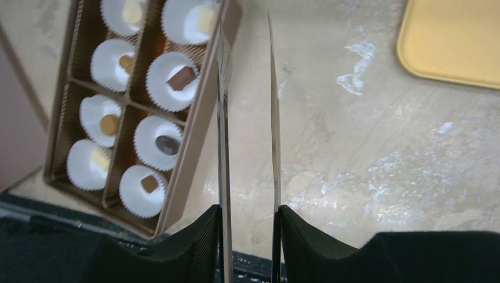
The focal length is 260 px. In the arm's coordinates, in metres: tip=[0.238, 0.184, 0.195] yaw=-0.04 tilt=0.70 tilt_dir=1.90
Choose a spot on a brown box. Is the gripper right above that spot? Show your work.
Brown box: at (89, 32)
Spot straight below the gripper: (293, 160)
Error right in the image ≈ -0.270 m
Error up in the image ≈ 0.169 m
Image right, in the arm's axes = (cos(yaw), sin(yaw)) = (cos(-0.04), sin(-0.04)) = (0.999, -0.040)
Image up, in the arm's axes = (-sin(yaw), cos(yaw)) = (0.040, 0.999)
Move = error right × image right + error up × image up = -0.270 × (0.999, -0.040) + 0.169 × (0.040, 0.999) = (-0.263, 0.180) m
New position = tip + move = (0.238, 0.184) + (-0.263, 0.180) = (-0.025, 0.364) m
Distance to move = √((-0.263)² + 0.180²) = 0.319 m
Lined up (within 0.02 m)? 0.319 ≥ 0.02, so no
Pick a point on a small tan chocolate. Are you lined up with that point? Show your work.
Small tan chocolate: at (184, 76)
Spot straight below the gripper: (293, 160)
Error right in the image ≈ -0.137 m
Error up in the image ≈ 0.107 m
Image right, in the arm's axes = (cos(yaw), sin(yaw)) = (cos(-0.04), sin(-0.04)) = (0.999, -0.040)
Image up, in the arm's axes = (-sin(yaw), cos(yaw)) = (0.040, 0.999)
Move = error right × image right + error up × image up = -0.137 × (0.999, -0.040) + 0.107 × (0.040, 0.999) = (-0.133, 0.112) m
New position = tip + move = (0.238, 0.184) + (-0.133, 0.112) = (0.105, 0.296) m
Distance to move = √((-0.133)² + 0.112²) = 0.174 m
Lined up (within 0.02 m)? 0.174 ≥ 0.02, so no
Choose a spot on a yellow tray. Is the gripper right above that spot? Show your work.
Yellow tray: at (448, 40)
Spot straight below the gripper: (293, 160)
Error right in the image ≈ 0.162 m
Error up in the image ≈ 0.134 m
Image right, in the arm's axes = (cos(yaw), sin(yaw)) = (cos(-0.04), sin(-0.04)) = (0.999, -0.040)
Image up, in the arm's axes = (-sin(yaw), cos(yaw)) = (0.040, 0.999)
Move = error right × image right + error up × image up = 0.162 × (0.999, -0.040) + 0.134 × (0.040, 0.999) = (0.167, 0.127) m
New position = tip + move = (0.238, 0.184) + (0.167, 0.127) = (0.405, 0.311) m
Distance to move = √(0.167² + 0.127²) = 0.210 m
Lined up (within 0.02 m)? 0.210 ≥ 0.02, so no
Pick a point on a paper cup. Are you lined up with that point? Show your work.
Paper cup: at (172, 100)
Spot straight below the gripper: (293, 160)
Error right in the image ≈ -0.162 m
Error up in the image ≈ 0.078 m
Image right, in the arm's axes = (cos(yaw), sin(yaw)) = (cos(-0.04), sin(-0.04)) = (0.999, -0.040)
Image up, in the arm's axes = (-sin(yaw), cos(yaw)) = (0.040, 0.999)
Move = error right × image right + error up × image up = -0.162 × (0.999, -0.040) + 0.078 × (0.040, 0.999) = (-0.159, 0.084) m
New position = tip + move = (0.238, 0.184) + (-0.159, 0.084) = (0.079, 0.268) m
Distance to move = √((-0.159)² + 0.084²) = 0.180 m
Lined up (within 0.02 m)? 0.180 ≥ 0.02, so no
